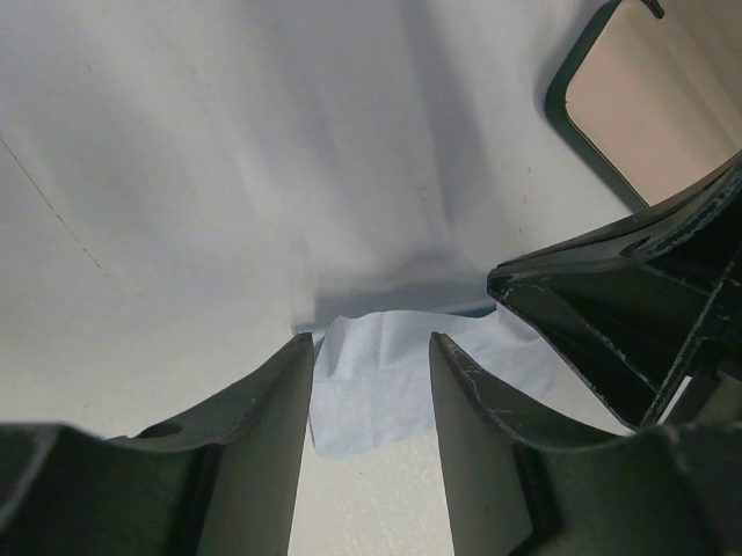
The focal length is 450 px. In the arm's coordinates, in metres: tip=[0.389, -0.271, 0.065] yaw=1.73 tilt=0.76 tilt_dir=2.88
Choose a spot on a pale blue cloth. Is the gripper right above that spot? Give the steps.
Pale blue cloth: at (383, 388)
Where the gripper would land: (329, 302)
Offset right in the picture ≈ 0.025 m
Offset up in the picture ≈ -0.045 m
Picture right, in the arm's axes = (cos(yaw), sin(yaw)) = (cos(1.73), sin(1.73)) = (-0.159, 0.987)
Picture up, in the arm's axes = (-sin(yaw), cos(yaw)) = (-0.987, -0.159)
Move = offset right × picture right + offset up × picture up = 0.025 × (-0.159, 0.987) + (-0.045) × (-0.987, -0.159) = (0.040, 0.032) m
Target = tip + move = (0.389, -0.271) + (0.040, 0.032) = (0.429, -0.239) m
Length of the move = √(0.040² + 0.032²) = 0.051 m
Lined up (within 0.02 m)? 0.051 ≥ 0.02, so no
